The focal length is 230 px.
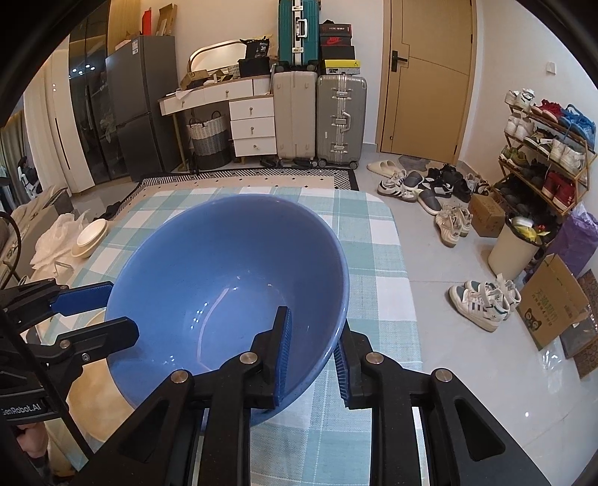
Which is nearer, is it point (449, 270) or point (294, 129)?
point (449, 270)

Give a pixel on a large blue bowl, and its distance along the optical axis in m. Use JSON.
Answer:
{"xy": [224, 284], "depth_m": 0.206}

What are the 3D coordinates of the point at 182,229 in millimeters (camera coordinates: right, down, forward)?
(-116, -25, 186)

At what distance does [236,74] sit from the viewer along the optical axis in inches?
55.24

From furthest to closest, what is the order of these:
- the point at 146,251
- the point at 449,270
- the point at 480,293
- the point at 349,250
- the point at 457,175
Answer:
1. the point at 457,175
2. the point at 449,270
3. the point at 480,293
4. the point at 349,250
5. the point at 146,251

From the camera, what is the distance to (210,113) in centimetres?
183.8

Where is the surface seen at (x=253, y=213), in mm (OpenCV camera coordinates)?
(-48, -37, 188)

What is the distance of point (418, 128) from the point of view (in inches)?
79.16

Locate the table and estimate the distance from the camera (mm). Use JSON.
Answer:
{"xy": [374, 239], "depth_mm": 440}

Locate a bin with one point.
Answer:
(512, 247)

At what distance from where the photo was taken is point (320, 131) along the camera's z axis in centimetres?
166.7

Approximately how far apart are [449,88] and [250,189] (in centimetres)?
252.2

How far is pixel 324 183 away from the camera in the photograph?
165.8 cm

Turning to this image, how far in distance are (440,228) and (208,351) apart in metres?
1.39

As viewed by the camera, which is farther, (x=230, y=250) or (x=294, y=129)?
(x=294, y=129)

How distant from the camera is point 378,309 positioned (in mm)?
325

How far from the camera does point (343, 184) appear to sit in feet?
5.44

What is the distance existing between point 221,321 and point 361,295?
222mm

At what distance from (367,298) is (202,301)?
239 mm

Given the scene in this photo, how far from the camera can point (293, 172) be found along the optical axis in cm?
180.2
